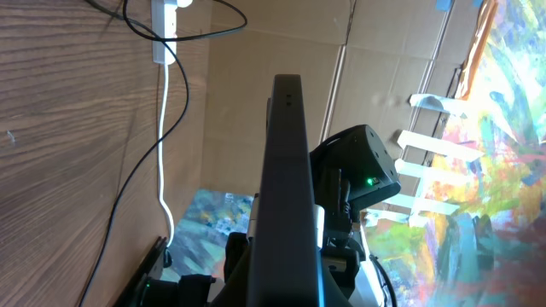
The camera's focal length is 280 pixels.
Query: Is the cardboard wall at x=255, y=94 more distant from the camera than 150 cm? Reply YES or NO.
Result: NO.
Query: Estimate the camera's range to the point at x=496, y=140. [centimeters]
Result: 102.2
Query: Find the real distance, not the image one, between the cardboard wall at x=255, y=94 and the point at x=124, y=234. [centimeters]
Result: 63.0
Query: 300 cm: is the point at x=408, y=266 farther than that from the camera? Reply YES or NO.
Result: NO.
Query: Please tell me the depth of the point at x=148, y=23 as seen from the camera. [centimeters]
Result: 46.9
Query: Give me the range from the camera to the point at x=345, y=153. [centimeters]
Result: 24.4
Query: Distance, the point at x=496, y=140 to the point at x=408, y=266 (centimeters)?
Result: 62.9
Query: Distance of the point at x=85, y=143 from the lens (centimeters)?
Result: 35.1
